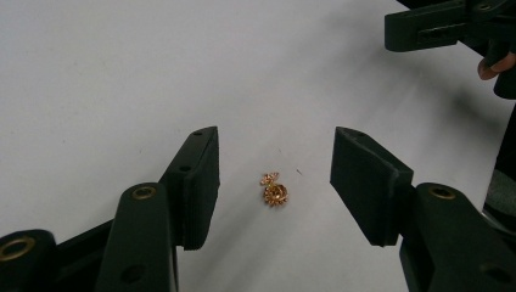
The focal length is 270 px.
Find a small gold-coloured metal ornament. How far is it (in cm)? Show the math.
Pixel: (274, 192)
Edge pixels: (269, 173), (277, 205)
Apparent span = sqrt((277 - 269)^2 + (205 - 173)^2) = 33 px
Real span: about 2.0 cm
Depth = focal length * real span / apparent span = 270 * 2.0 / 33 = 16.4 cm
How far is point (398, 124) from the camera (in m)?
0.215
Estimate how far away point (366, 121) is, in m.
0.207
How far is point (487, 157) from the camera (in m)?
0.225
